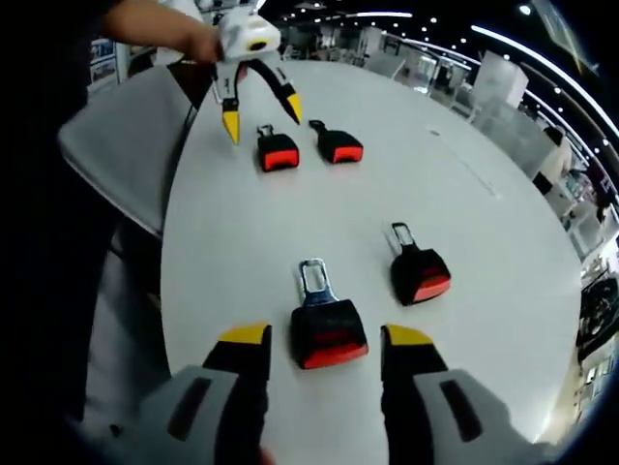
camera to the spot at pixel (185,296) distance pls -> 14.8 cm
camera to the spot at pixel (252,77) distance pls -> 68.3 cm
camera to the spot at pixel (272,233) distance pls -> 19.8 cm
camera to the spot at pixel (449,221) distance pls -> 23.9 cm
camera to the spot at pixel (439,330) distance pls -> 15.2 cm
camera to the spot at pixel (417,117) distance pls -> 51.0 cm
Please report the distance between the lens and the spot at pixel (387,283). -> 17.9 cm
